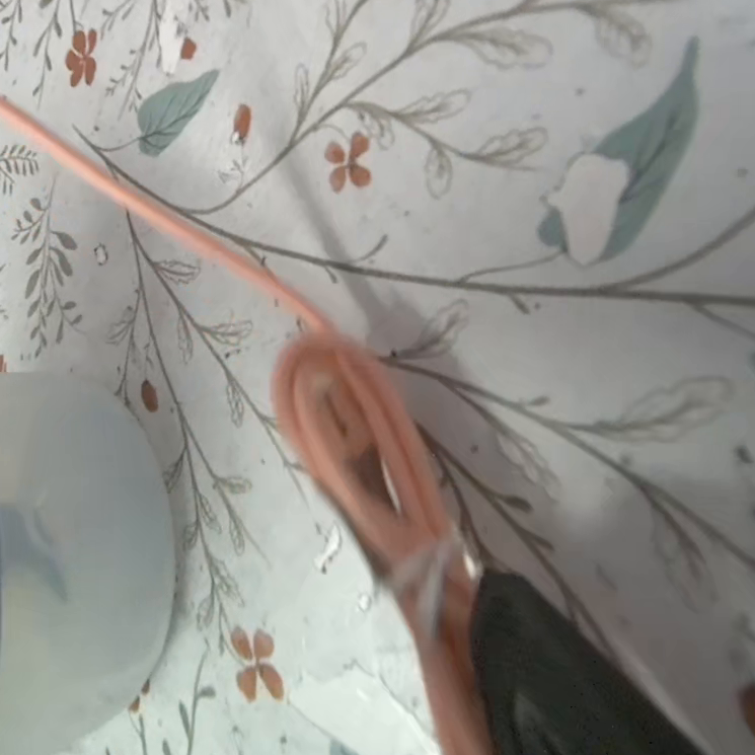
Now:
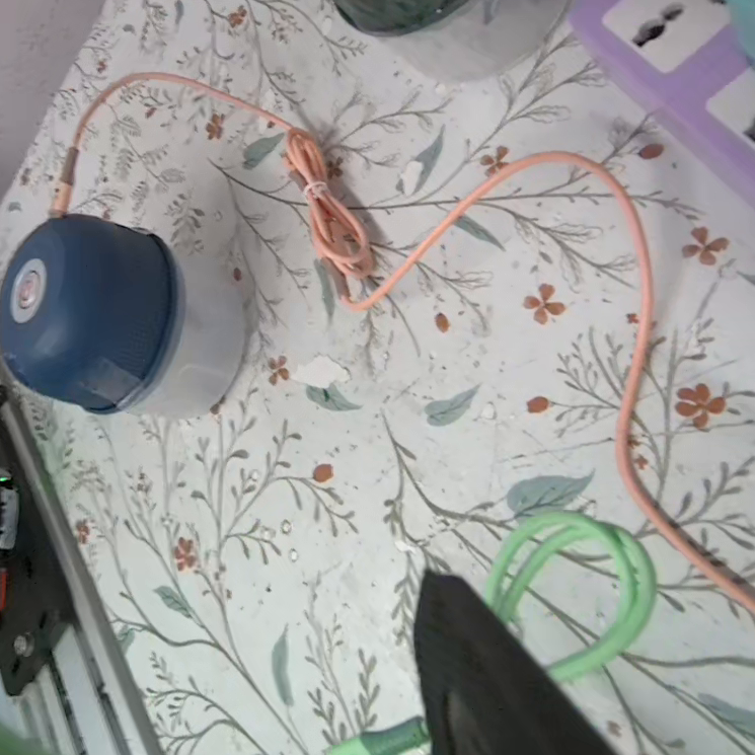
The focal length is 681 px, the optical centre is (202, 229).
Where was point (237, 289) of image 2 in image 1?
[150, 435]
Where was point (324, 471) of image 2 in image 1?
out of view
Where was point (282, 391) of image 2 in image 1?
[270, 722]
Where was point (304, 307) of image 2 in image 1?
[305, 520]
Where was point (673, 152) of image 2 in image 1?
out of view
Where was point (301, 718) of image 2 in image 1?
out of view
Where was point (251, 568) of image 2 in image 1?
out of view
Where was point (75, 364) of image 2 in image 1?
out of view
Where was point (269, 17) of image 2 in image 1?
out of view
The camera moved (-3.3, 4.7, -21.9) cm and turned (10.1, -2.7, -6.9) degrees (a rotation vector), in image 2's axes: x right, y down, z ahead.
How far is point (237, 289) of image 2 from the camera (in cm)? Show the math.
Same point in image 1: (150, 435)
Lens distortion: small, but non-square pixels can throw off triangulation
Depth by eye: about 38.9 cm
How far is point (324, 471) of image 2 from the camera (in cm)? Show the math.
Same point in image 1: out of view, so can't triangulate
Depth by eye: about 31.3 cm
